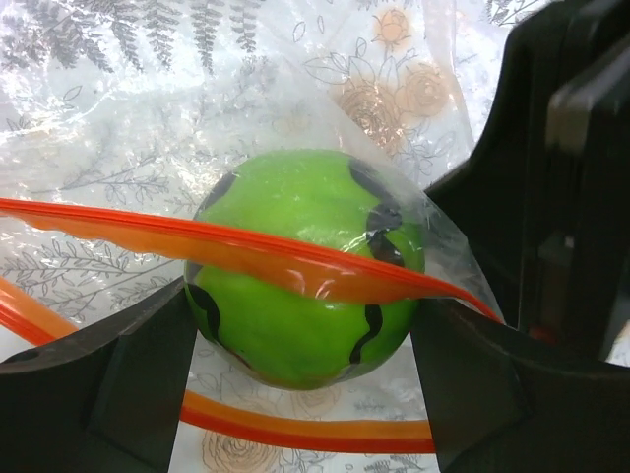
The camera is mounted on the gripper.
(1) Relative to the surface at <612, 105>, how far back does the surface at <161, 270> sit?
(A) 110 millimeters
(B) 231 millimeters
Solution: (A) 110 millimeters
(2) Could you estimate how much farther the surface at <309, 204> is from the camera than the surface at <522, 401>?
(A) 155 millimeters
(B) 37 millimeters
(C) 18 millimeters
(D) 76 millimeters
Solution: (B) 37 millimeters
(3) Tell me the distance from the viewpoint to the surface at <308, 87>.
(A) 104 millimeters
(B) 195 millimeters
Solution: (B) 195 millimeters
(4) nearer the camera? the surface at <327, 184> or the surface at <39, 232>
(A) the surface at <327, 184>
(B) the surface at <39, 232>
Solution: (A) the surface at <327, 184>
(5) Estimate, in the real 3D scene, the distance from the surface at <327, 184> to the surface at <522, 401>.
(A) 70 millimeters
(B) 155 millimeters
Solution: (A) 70 millimeters
